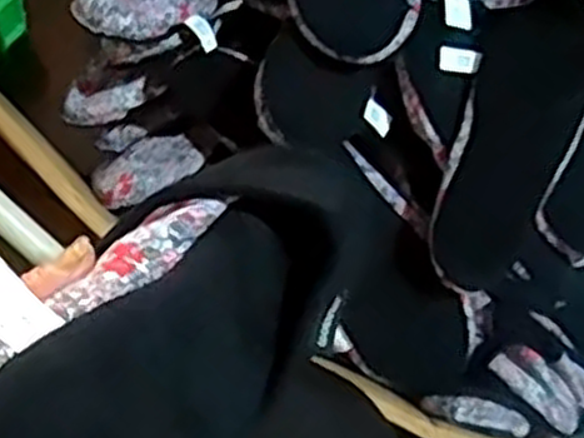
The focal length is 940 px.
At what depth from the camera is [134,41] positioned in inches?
28.19

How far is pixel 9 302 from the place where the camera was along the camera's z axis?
1.026 ft

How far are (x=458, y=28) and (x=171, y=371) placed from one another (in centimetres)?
51.3

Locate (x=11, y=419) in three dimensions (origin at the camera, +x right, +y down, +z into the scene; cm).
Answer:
(-9.0, 6.4, 29.2)

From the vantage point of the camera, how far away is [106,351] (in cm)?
32.4

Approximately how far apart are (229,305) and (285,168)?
2.88 inches

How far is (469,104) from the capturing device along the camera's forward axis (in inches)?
30.09

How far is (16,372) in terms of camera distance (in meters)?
0.30

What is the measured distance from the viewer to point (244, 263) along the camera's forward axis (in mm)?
388

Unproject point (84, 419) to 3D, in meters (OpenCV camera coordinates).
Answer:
(-0.069, 0.066, 0.305)

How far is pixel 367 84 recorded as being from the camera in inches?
31.52

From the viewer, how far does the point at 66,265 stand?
0.35m

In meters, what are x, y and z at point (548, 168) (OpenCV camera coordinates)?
(0.197, -0.039, 0.752)

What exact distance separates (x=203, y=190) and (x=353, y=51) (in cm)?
37.2

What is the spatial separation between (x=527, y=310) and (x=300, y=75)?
0.846 feet

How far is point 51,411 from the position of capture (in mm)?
300
